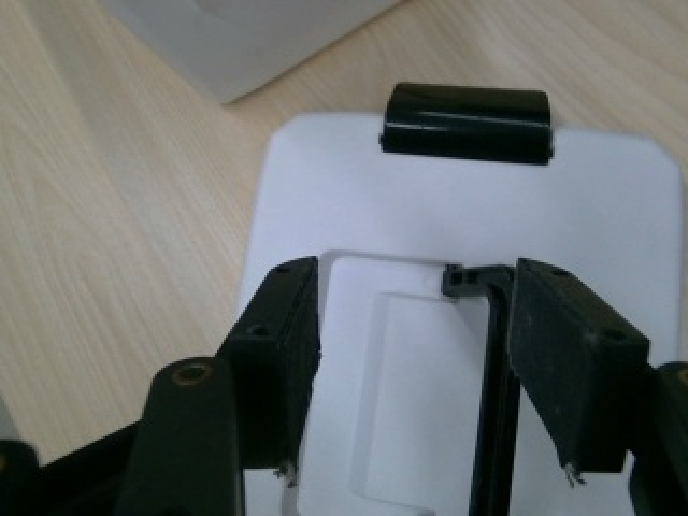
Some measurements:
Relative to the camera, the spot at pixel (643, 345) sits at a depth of 6.6 cm.
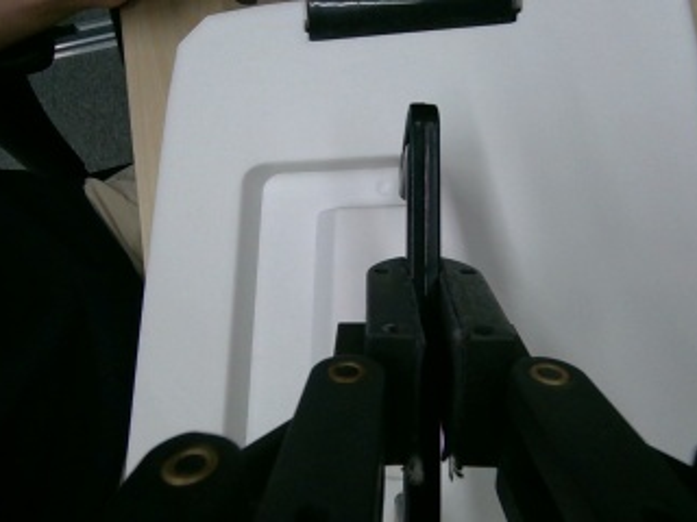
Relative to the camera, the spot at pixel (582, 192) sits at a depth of 12.1 cm.
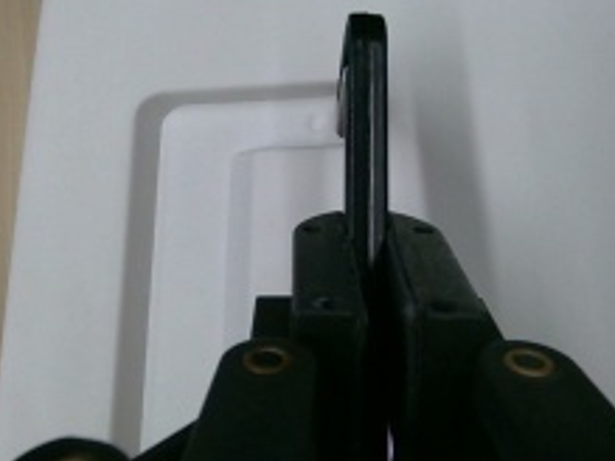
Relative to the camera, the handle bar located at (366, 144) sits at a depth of 9.5 cm.
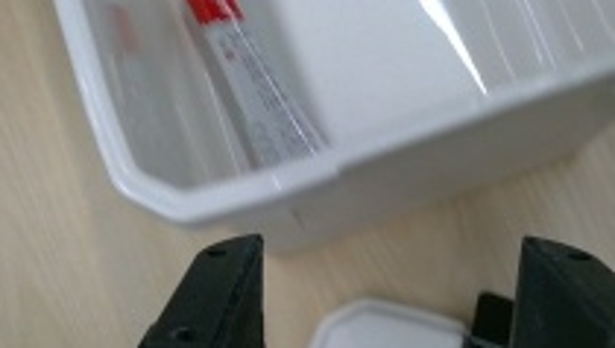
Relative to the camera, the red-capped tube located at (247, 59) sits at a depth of 27.8 cm.
